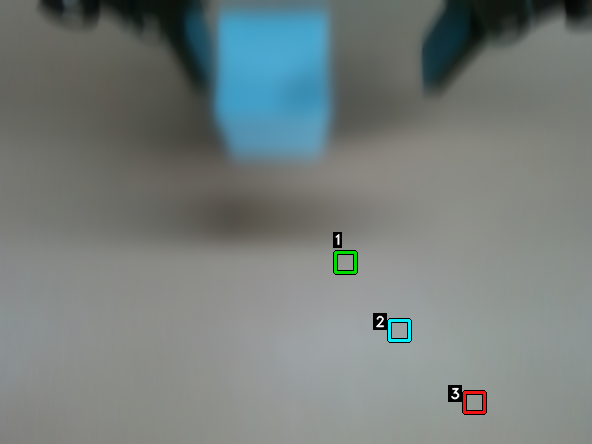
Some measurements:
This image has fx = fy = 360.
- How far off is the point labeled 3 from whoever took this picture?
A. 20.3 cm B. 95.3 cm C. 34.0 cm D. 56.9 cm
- A
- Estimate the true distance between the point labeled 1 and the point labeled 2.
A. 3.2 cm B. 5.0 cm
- B
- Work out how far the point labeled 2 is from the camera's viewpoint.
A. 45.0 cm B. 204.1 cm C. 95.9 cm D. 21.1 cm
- D
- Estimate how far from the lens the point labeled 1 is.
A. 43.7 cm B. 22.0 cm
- B
